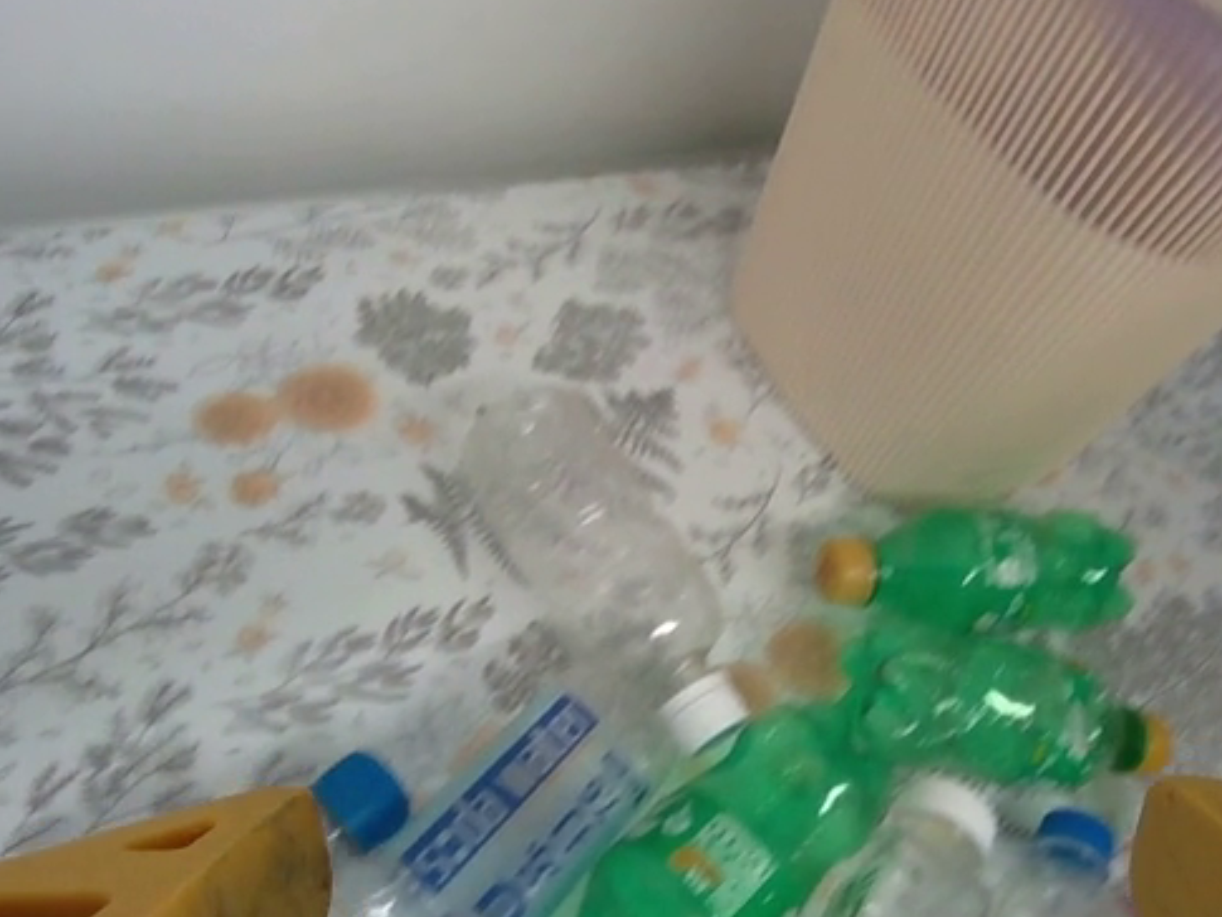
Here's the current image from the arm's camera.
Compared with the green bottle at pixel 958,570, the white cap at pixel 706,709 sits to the left in the photo.
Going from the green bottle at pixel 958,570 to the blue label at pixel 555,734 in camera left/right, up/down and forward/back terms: 163 millimeters left, 43 millimeters down and 111 millimeters back.
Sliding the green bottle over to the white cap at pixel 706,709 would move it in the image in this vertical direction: down.
